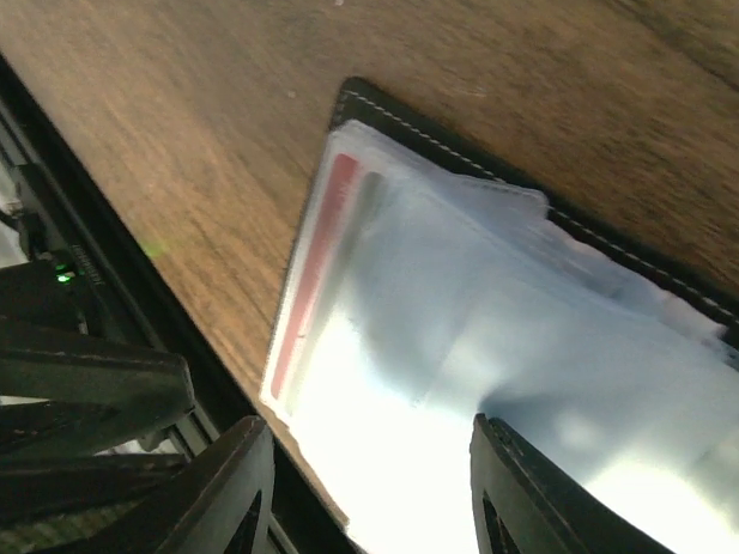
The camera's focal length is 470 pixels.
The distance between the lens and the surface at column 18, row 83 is 0.298 m.
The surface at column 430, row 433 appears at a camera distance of 0.107 m.
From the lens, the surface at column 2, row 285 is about 0.248 m away.
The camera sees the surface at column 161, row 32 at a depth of 0.172 m.
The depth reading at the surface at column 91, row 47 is 0.210 m.
